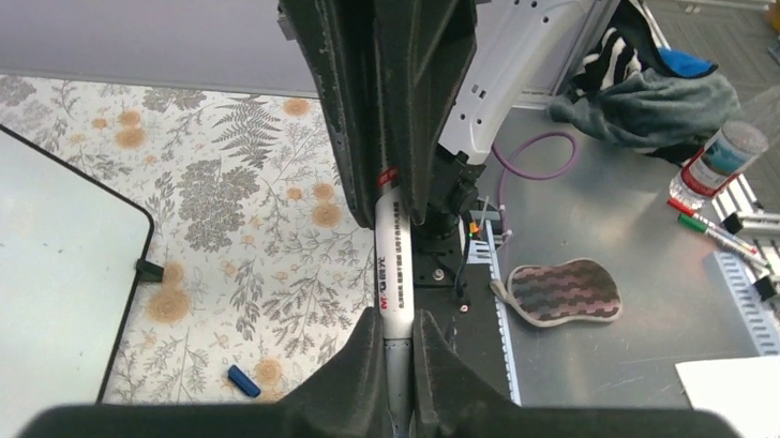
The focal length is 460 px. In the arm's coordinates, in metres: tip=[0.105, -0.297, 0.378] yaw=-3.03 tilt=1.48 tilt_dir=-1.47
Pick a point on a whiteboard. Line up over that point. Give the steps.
Whiteboard: at (50, 236)
Where the gripper would land: (401, 315)
Offset right in the picture ~ -0.316 m
Offset up in the picture ~ 0.197 m
Picture right, in the arm's axes = (cos(yaw), sin(yaw)) = (cos(-3.03), sin(-3.03)) = (-0.994, -0.111)
Picture up, in the arm's axes = (-sin(yaw), cos(yaw)) = (0.111, -0.994)
Move = offset right * picture right + offset up * picture up = -0.316 * (-0.994, -0.111) + 0.197 * (0.111, -0.994) = (0.336, -0.161) m
New position = tip + move = (0.105, -0.297) + (0.336, -0.161) = (0.441, -0.458) m
Length of the move = sqrt(0.336**2 + (-0.161)**2) = 0.373 m
Lined up before moving (within 0.02 m)? 0.373 >= 0.02, so no
